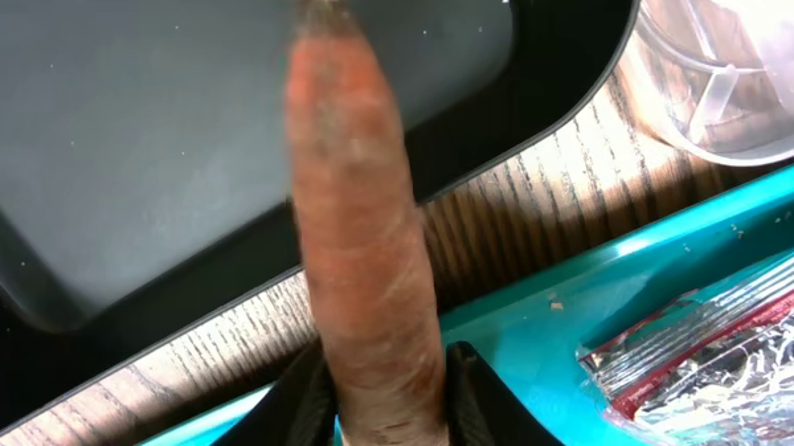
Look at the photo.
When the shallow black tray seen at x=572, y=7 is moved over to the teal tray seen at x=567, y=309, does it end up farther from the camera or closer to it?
farther
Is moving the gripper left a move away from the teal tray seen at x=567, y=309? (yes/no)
Yes.
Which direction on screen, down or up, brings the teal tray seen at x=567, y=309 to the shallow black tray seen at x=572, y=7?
up
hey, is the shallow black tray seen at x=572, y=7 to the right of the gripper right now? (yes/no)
Yes.
